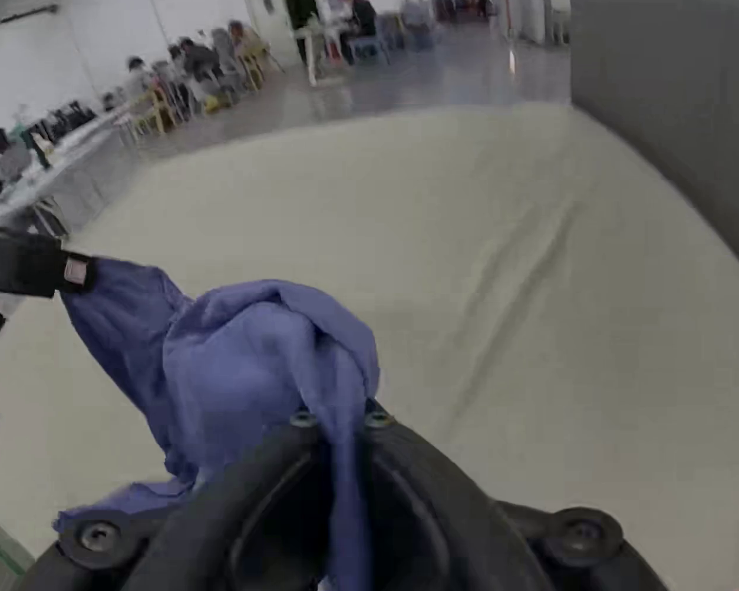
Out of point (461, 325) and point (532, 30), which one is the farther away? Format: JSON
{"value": "point (532, 30)"}
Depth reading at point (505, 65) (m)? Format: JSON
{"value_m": 3.88}
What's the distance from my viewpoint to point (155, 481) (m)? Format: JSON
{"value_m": 0.35}
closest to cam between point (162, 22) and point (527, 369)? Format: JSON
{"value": "point (527, 369)"}
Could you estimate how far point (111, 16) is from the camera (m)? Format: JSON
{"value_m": 3.95}
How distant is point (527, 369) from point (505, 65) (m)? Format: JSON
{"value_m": 5.20}
